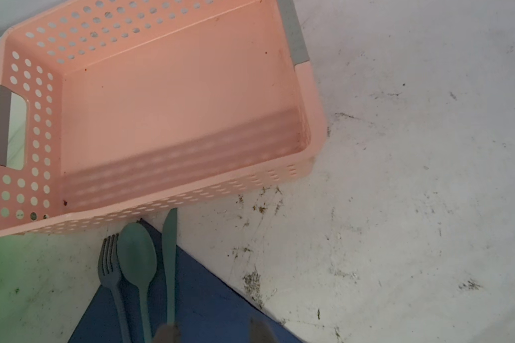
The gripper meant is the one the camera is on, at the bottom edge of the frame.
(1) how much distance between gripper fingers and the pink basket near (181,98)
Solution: Roughly 282 mm.
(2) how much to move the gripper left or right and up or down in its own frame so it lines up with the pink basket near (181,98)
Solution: 26 mm left, then 29 mm down.
